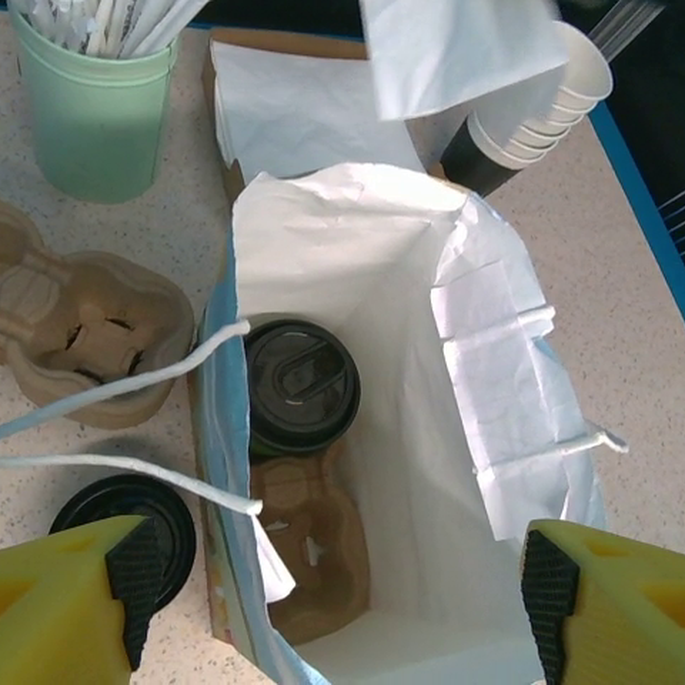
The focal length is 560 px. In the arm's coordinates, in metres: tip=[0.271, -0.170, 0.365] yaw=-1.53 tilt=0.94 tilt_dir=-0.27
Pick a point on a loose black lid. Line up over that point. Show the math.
Loose black lid: at (171, 534)
Where the gripper would land: (150, 570)
Gap right in the picture: about 0.008 m
Gap up in the picture: about 0.023 m
Picture right, in the arm's axes = (cos(yaw), sin(yaw)) = (cos(-1.53), sin(-1.53)) = (0.041, -0.999)
Picture up, in the arm's axes = (-sin(yaw), cos(yaw)) = (0.999, 0.041)
Move = gap right * picture right + gap up * picture up = 0.008 * (0.041, -0.999) + 0.023 * (0.999, 0.041) = (0.023, -0.007) m
Goal = tip + move = (0.271, -0.170) + (0.023, -0.007) = (0.294, -0.177) m
Distance to move = sqrt(0.023^2 + (-0.007)^2) = 0.024 m
Lined up already (within 0.02 m)? 0.024 >= 0.02, so no
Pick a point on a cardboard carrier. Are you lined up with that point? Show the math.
Cardboard carrier: at (318, 537)
Where the gripper would land: (150, 570)
Gap right in the picture: about 0.122 m
Gap up in the picture: about 0.026 m
Picture right, in the arm's axes = (cos(yaw), sin(yaw)) = (cos(-1.53), sin(-1.53)) = (0.041, -0.999)
Picture up, in the arm's axes = (-sin(yaw), cos(yaw)) = (0.999, 0.041)
Move = gap right * picture right + gap up * picture up = 0.122 * (0.041, -0.999) + 0.026 * (0.999, 0.041) = (0.031, -0.121) m
Goal = tip + move = (0.271, -0.170) + (0.031, -0.121) = (0.302, -0.291) m
Distance to move = sqrt(0.031^2 + (-0.121)^2) = 0.125 m
Lined up (within 0.02 m)? 0.125 >= 0.02, so no
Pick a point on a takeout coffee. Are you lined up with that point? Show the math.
Takeout coffee: at (298, 384)
Where the gripper would land: (150, 570)
Gap right in the picture: about 0.066 m
Gap up in the picture: about 0.108 m
Picture right, in the arm's axes = (cos(yaw), sin(yaw)) = (cos(-1.53), sin(-1.53)) = (0.041, -0.999)
Picture up, in the arm's axes = (-sin(yaw), cos(yaw)) = (0.999, 0.041)
Move = gap right * picture right + gap up * picture up = 0.066 * (0.041, -0.999) + 0.108 * (0.999, 0.041) = (0.111, -0.062) m
Goal = tip + move = (0.271, -0.170) + (0.111, -0.062) = (0.382, -0.232) m
Distance to move = sqrt(0.111^2 + (-0.062)^2) = 0.127 m
Lined up (within 0.02 m)? 0.127 >= 0.02, so no
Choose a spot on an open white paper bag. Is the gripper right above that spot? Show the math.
Open white paper bag: at (501, 370)
Where the gripper would land: (150, 570)
Gap right in the picture: about 0.132 m
Gap up in the picture: about 0.089 m
Picture right, in the arm's axes = (cos(yaw), sin(yaw)) = (cos(-1.53), sin(-1.53)) = (0.041, -0.999)
Picture up, in the arm's axes = (-sin(yaw), cos(yaw)) = (0.999, 0.041)
Move = gap right * picture right + gap up * picture up = 0.132 * (0.041, -0.999) + 0.089 * (0.999, 0.041) = (0.094, -0.128) m
Goal = tip + move = (0.271, -0.170) + (0.094, -0.128) = (0.365, -0.298) m
Distance to move = sqrt(0.094^2 + (-0.128)^2) = 0.159 m
Lined up (within 0.02 m)? 0.159 >= 0.02, so no
